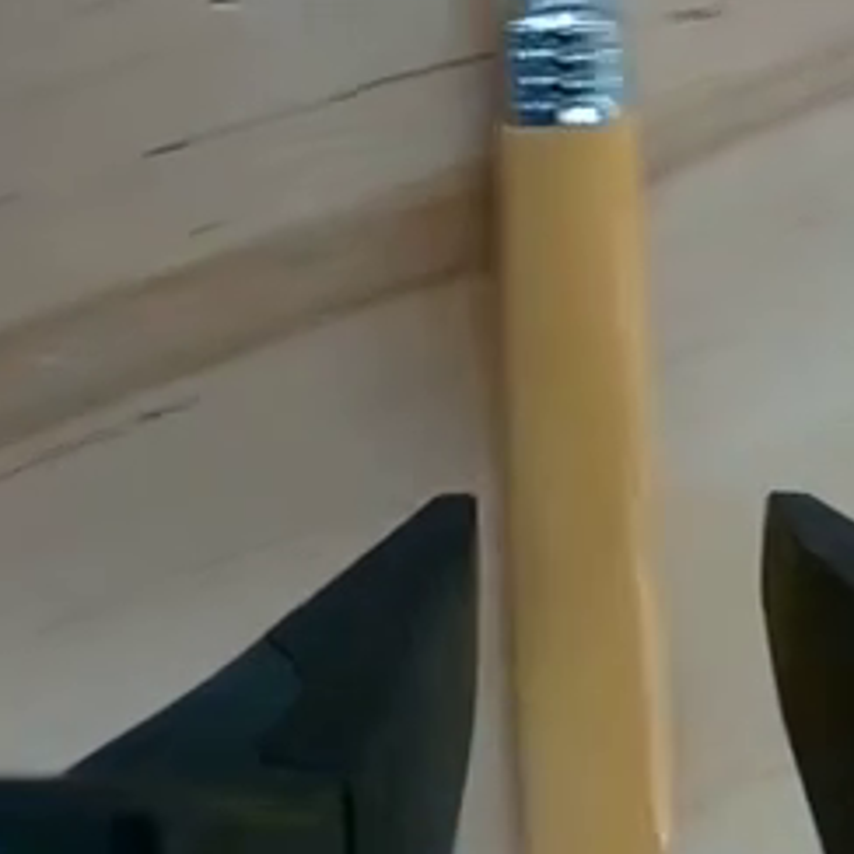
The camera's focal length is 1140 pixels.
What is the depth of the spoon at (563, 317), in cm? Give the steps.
Physical size ≈ 1.6 cm
Edge pixels: (498, 320), (648, 314)
Size in the image = √((648 − 498)² + (320 − 314)²) = 150 px
Depth = focal length × physical size / size in the image = 1140 × 1.6 / 150 = 12.2 cm
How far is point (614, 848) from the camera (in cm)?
13.4
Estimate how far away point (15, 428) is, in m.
0.103
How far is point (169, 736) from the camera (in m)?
0.062
